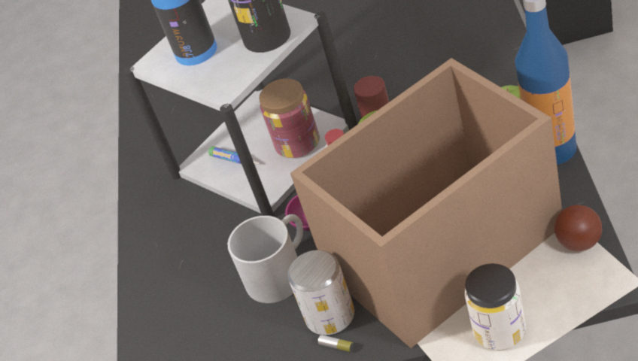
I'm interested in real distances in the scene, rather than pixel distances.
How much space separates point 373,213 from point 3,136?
2090 millimetres

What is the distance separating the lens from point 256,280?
163.8cm

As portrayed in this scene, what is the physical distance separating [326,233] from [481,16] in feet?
2.158

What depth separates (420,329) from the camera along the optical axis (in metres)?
1.550

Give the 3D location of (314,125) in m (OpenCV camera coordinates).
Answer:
(-0.007, -0.090, 1.848)

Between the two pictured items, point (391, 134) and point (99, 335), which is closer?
point (391, 134)

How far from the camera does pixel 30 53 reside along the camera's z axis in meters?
3.746

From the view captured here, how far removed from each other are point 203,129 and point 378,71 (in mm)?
328

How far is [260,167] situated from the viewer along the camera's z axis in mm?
1867

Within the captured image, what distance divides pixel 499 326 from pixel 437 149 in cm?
32.5

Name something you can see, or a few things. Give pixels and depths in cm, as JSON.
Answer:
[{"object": "bottle", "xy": [547, 77], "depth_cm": 160.9}]

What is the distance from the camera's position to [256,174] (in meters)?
1.725

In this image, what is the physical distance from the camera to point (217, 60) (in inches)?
67.57

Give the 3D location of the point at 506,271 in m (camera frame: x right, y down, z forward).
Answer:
(0.248, 0.120, 1.475)

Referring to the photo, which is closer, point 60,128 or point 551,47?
point 551,47

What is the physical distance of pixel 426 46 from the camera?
200.5cm

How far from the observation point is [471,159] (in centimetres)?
174.3

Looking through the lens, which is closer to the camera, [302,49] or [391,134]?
[391,134]
